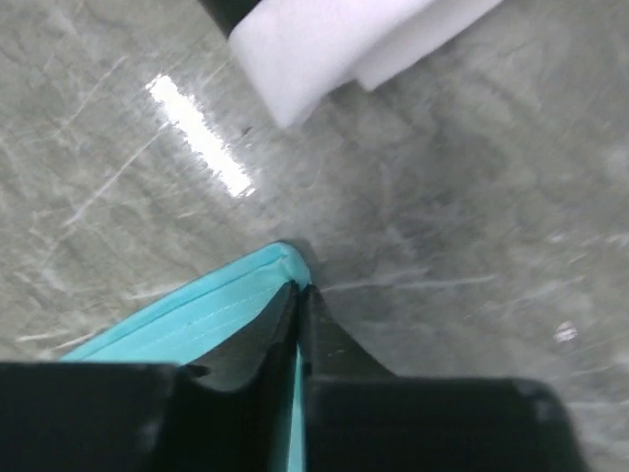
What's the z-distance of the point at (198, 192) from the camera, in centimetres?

~14.5 cm

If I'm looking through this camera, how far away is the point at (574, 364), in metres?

~0.150 m

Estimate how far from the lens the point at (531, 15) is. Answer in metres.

~0.117 m

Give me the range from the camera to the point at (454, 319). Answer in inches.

~5.9 in

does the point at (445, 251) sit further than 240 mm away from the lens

No

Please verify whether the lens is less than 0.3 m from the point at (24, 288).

Yes

